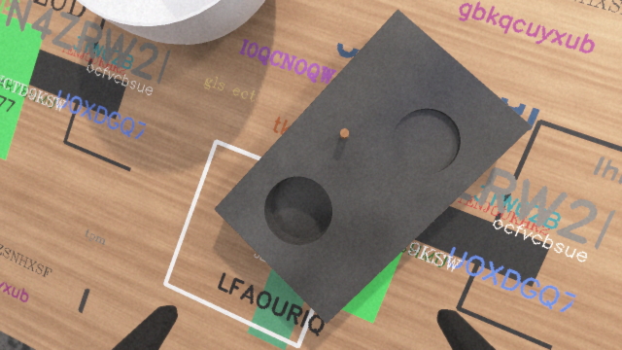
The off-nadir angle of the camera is 7 degrees.
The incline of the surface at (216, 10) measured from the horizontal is 90 degrees.
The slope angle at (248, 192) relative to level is 0 degrees.
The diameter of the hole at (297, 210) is 0.05 m.
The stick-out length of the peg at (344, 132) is 0.01 m.
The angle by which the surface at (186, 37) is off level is 81 degrees.
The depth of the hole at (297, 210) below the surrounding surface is 0.02 m.
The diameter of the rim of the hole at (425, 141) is 0.05 m.
